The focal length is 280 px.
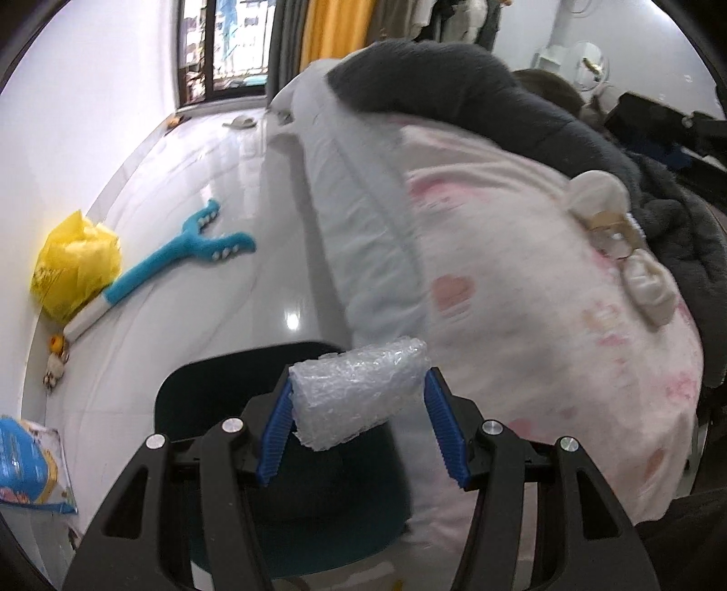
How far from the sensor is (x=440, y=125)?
31.0 centimetres

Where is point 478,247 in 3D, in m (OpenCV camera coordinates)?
(0.079, -0.036, 0.175)

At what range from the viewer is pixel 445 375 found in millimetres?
177

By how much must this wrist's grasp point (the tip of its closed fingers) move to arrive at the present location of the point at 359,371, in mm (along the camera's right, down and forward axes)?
(0, -7, -22)

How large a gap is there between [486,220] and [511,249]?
1.20 inches

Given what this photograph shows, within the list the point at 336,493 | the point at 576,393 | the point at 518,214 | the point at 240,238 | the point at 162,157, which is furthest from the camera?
the point at 162,157

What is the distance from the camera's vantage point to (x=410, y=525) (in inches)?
6.97

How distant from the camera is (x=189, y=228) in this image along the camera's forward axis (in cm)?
68.4

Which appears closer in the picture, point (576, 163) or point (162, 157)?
point (576, 163)

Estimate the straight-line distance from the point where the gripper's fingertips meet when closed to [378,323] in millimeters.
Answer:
147

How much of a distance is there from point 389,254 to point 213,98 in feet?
7.386

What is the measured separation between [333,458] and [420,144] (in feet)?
1.553

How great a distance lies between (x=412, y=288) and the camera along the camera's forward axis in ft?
0.733

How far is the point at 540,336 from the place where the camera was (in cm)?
13.5

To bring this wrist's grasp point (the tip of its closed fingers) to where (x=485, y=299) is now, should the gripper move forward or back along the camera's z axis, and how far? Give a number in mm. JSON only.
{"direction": "forward", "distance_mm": 34}

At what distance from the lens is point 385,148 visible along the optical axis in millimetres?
277

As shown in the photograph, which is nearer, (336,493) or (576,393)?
(576,393)

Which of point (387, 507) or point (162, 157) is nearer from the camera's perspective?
point (387, 507)

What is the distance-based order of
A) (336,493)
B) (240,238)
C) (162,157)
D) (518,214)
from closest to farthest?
1. (518,214)
2. (336,493)
3. (240,238)
4. (162,157)

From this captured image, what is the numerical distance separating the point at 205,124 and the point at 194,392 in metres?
1.818

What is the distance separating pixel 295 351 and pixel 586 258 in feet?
0.916

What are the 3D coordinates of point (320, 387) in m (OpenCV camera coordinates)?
(-0.015, 0.032, 0.099)

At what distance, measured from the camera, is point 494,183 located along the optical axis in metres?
0.207

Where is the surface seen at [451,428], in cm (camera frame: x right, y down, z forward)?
(2.9, 4.0, 7.9)

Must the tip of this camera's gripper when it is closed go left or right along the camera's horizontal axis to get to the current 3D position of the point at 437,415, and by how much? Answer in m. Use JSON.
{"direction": "right", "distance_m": 0.028}

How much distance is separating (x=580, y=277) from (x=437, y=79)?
286 mm

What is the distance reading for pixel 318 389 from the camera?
0.099 meters
